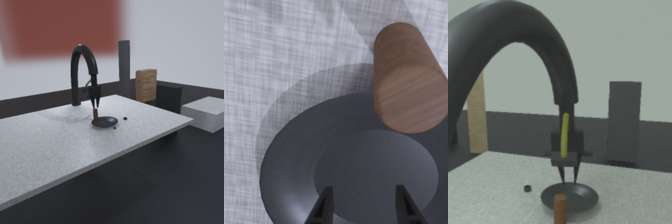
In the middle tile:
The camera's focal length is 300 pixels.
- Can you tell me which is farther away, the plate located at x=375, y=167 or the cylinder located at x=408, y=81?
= plate
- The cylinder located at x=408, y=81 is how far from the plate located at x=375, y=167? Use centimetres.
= 13.4
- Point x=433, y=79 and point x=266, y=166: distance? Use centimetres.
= 15.4
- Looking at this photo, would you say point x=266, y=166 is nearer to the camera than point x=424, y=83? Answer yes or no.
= No.
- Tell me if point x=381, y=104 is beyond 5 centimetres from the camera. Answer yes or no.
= Yes.
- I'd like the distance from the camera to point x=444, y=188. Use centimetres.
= 24.7
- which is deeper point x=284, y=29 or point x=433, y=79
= point x=284, y=29
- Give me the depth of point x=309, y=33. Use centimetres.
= 20.5
